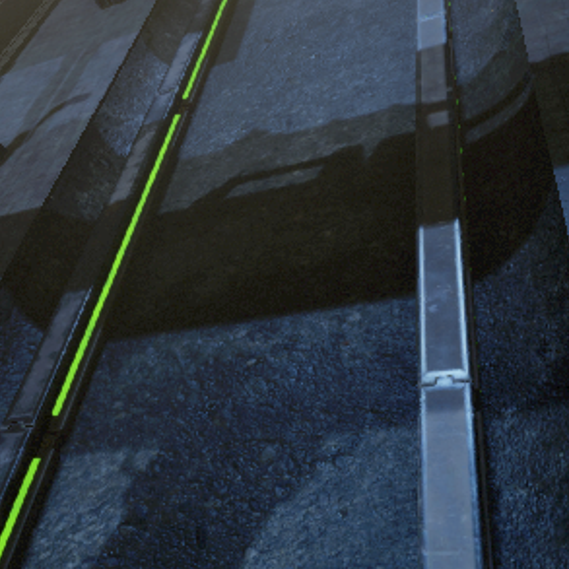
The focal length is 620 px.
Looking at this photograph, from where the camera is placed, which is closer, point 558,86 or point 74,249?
point 558,86

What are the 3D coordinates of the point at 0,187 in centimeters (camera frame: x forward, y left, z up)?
(1530, 663, 214)

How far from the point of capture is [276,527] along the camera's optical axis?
772cm

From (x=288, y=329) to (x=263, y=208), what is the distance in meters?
3.54

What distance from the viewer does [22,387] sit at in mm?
10364

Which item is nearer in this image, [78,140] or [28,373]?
[28,373]

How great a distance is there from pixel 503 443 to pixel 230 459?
12.5ft

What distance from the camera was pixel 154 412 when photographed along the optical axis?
9.94 meters

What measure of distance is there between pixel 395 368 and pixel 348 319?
134cm

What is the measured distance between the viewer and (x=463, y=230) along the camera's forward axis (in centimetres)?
1019

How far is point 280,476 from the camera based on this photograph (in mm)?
8253

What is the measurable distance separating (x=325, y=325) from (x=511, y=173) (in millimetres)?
3983

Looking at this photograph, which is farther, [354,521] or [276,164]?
[276,164]

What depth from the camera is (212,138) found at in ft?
51.8

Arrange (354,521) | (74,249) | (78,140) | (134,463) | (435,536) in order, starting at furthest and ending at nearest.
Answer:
(78,140) > (74,249) > (134,463) > (354,521) > (435,536)

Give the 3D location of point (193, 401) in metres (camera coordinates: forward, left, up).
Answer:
(9.83, 1.45, -1.92)

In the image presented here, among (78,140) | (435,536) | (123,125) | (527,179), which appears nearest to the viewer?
(435,536)

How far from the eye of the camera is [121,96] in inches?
691

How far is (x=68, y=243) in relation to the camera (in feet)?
45.2

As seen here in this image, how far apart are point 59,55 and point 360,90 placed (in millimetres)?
10607

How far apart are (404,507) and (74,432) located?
19.0 feet

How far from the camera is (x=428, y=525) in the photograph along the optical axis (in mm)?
6336

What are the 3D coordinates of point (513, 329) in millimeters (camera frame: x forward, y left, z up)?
(8431, -3157, -658)
